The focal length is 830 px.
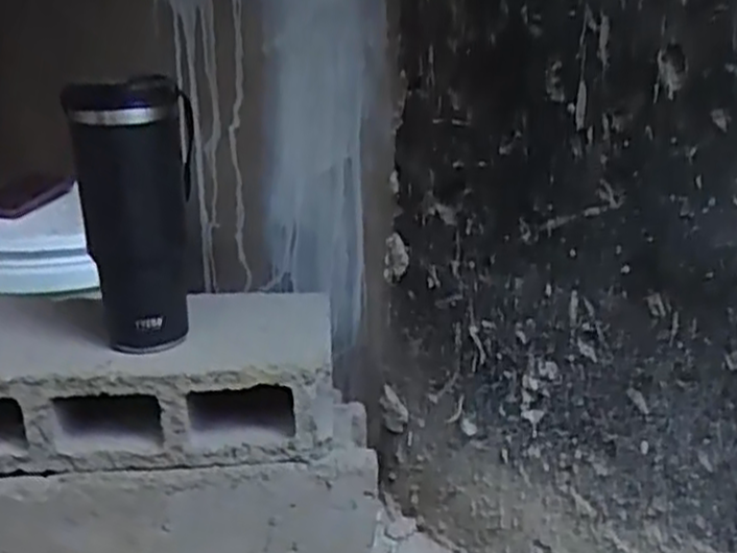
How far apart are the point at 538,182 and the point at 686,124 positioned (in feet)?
0.557

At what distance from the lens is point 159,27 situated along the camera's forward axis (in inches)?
50.66

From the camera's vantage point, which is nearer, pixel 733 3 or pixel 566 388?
pixel 733 3

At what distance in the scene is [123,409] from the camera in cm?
73.9

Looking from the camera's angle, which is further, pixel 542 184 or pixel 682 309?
pixel 542 184

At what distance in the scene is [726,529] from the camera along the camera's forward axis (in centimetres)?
68.4

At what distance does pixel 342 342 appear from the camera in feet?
3.633

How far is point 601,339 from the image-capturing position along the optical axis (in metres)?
0.741

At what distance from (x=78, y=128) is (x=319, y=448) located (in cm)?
35.3

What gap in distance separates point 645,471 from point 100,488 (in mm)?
487

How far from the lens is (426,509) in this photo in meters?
0.953

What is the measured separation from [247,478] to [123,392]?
0.136 meters

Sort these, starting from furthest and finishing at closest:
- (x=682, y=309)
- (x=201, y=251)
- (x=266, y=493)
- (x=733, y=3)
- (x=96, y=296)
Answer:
(x=201, y=251) → (x=96, y=296) → (x=266, y=493) → (x=682, y=309) → (x=733, y=3)

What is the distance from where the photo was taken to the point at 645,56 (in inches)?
26.61

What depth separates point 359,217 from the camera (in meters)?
1.024

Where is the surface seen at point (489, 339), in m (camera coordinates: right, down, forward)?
(0.122, 0.064, 0.841)

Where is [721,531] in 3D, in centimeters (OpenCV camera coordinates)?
(29.1, 21.0, 68.6)

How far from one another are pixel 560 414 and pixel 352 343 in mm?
360

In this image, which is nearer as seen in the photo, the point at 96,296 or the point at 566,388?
the point at 566,388

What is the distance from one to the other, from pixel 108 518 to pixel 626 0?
2.020 ft

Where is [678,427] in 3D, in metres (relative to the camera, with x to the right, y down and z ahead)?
(0.261, 0.127, 0.702)

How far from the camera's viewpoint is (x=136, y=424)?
74.7 cm

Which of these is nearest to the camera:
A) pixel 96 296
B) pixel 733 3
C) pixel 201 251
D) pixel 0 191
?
pixel 733 3
